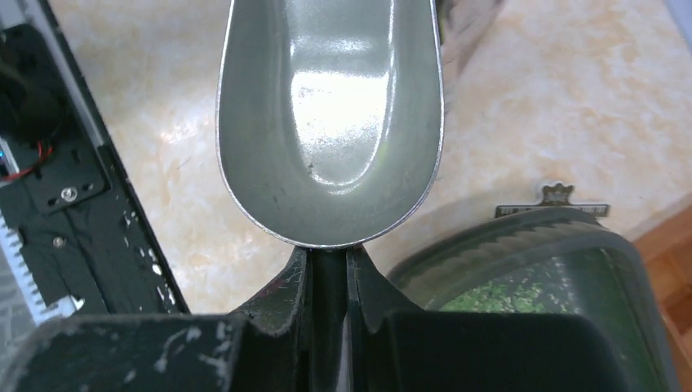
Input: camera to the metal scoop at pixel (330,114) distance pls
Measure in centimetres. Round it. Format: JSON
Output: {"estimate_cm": 15}
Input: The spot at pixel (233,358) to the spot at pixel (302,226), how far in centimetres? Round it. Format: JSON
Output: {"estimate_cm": 10}
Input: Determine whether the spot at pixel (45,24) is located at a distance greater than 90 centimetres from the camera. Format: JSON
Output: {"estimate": false}
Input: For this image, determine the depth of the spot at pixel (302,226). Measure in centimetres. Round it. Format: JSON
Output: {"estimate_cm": 13}
